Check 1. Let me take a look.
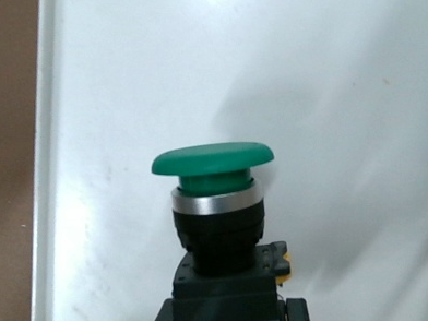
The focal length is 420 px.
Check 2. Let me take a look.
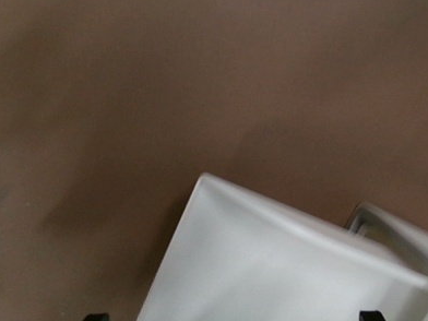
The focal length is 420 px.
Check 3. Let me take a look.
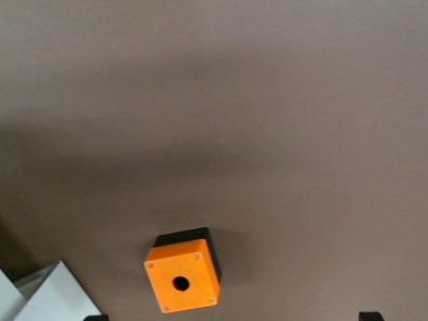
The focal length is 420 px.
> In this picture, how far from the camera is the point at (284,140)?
Somewhere near 0.503 metres.
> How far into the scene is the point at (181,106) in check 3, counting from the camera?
0.507 metres, roughly.
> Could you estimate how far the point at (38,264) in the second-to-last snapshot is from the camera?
It's 0.390 metres away.
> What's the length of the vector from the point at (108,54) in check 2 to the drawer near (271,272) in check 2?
Around 0.216 metres, point to point.
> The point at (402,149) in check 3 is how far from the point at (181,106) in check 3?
I'd say 0.269 metres.
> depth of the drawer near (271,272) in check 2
0.312 metres or so.
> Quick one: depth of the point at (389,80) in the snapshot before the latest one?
It's 0.361 metres away.
